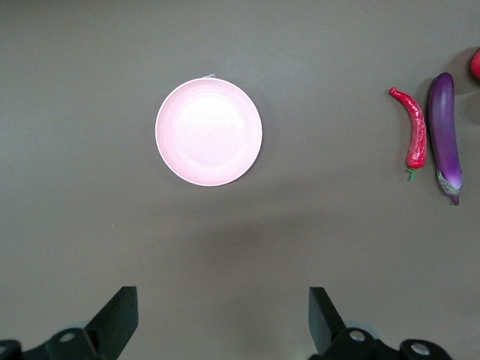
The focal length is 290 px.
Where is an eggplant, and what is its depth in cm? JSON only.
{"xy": [442, 90], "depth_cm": 51.1}
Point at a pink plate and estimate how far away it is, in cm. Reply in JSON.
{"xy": [208, 125], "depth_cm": 55.1}
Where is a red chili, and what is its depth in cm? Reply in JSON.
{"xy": [417, 150], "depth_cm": 53.9}
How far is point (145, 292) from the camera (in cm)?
62.4
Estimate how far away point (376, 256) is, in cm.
59.9
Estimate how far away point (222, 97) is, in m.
0.540
